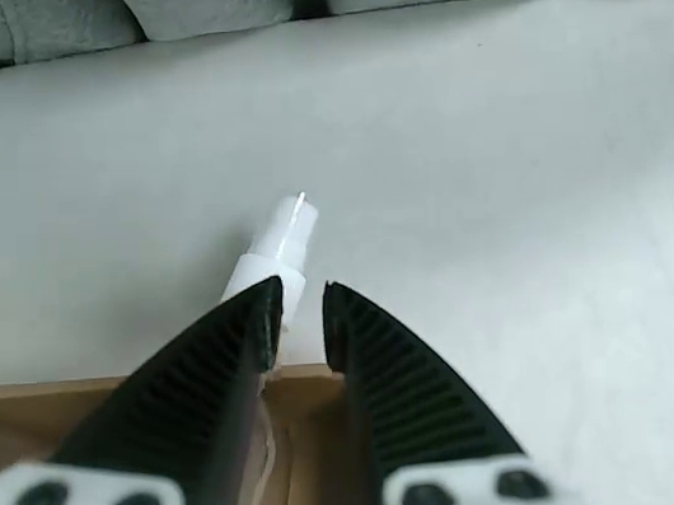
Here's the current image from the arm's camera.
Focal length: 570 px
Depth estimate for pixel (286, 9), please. 33 centimeters.
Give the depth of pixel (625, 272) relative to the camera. 24 centimeters.
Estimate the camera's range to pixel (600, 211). 25 centimeters.
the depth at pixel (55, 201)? 31 centimeters.
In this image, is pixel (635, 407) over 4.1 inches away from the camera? Yes.
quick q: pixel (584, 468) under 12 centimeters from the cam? No.
